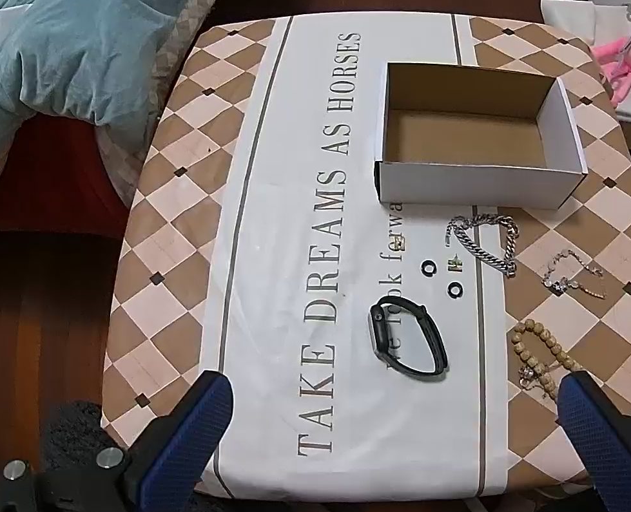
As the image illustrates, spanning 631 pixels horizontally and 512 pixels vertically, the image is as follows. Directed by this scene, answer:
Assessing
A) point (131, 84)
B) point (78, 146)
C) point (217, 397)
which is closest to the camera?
point (217, 397)

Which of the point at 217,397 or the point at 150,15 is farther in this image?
the point at 150,15

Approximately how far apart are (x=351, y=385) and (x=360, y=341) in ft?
0.125

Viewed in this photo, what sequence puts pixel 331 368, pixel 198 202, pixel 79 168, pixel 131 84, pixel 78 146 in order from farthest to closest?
pixel 79 168
pixel 78 146
pixel 131 84
pixel 198 202
pixel 331 368

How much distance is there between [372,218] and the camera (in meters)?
0.361

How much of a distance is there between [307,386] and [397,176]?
0.622 feet

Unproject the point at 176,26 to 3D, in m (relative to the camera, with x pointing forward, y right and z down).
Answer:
(0.548, -0.247, -0.371)

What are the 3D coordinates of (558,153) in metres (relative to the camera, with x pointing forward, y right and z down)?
(0.314, 0.226, -0.100)

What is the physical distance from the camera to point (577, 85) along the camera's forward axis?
1.247 feet

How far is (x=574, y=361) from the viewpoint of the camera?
11.07 inches

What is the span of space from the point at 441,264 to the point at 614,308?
0.176 m

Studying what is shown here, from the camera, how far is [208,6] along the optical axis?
0.614 metres

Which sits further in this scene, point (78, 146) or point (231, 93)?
point (78, 146)

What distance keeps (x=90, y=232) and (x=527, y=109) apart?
768 mm

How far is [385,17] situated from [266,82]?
0.189 meters

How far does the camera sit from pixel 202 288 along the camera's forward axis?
0.365 meters

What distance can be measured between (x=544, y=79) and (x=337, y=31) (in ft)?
0.909

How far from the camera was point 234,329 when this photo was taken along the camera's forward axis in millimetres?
346

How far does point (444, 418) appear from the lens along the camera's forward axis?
0.289 metres

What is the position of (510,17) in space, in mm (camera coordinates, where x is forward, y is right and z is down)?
(1034, 614, -816)

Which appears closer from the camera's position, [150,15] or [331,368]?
[331,368]

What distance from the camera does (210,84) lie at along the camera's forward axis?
1.518 feet

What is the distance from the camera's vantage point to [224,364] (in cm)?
33.7
